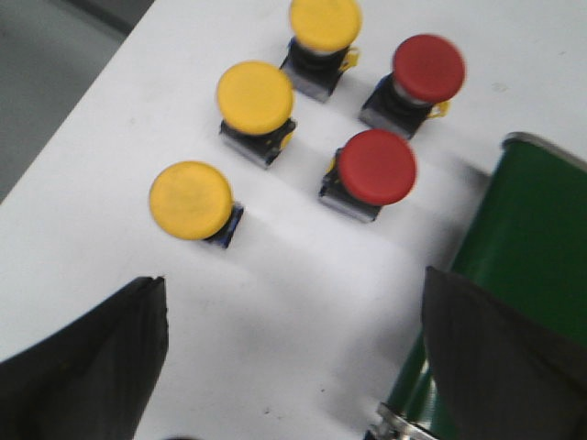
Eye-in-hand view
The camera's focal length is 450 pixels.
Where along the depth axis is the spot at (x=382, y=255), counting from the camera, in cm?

28.2 centimetres

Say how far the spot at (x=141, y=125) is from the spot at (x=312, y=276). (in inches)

5.6 inches

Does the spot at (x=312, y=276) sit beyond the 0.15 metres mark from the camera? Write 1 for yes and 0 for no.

1

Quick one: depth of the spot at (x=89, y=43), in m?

1.089 metres

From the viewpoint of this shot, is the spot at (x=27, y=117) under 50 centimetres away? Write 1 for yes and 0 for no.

0

